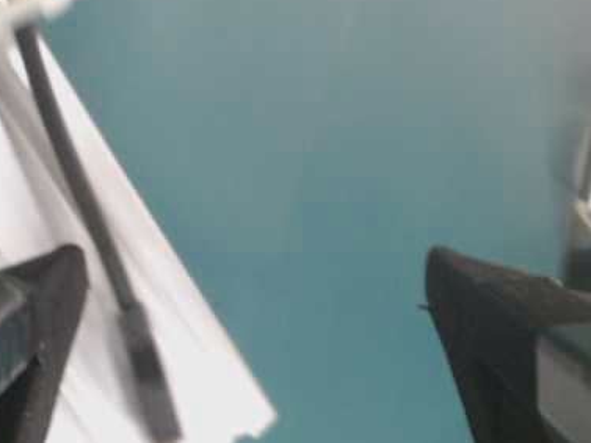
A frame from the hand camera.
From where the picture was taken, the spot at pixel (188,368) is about 271 millimeters away.
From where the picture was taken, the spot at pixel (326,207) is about 337 millimeters away.
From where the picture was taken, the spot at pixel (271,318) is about 321 millimeters away.
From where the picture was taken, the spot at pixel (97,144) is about 259 millimeters away.
